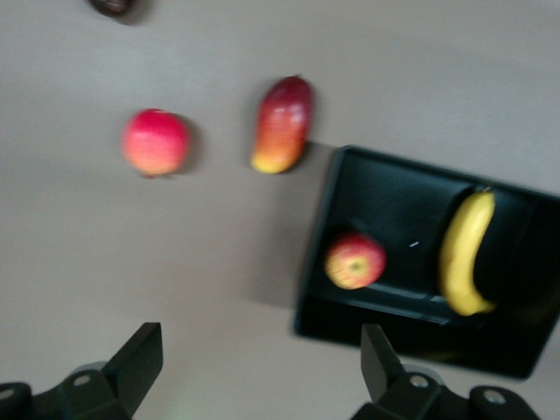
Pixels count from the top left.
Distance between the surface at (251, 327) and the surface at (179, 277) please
137 millimetres

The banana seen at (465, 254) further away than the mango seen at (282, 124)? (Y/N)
Y

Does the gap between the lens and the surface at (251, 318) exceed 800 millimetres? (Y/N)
N

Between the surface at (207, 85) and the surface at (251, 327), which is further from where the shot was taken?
the surface at (251, 327)

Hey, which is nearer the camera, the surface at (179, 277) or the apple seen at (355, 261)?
the apple seen at (355, 261)

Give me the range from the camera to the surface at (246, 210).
483 millimetres

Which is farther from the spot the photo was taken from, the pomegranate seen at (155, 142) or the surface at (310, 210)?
the surface at (310, 210)

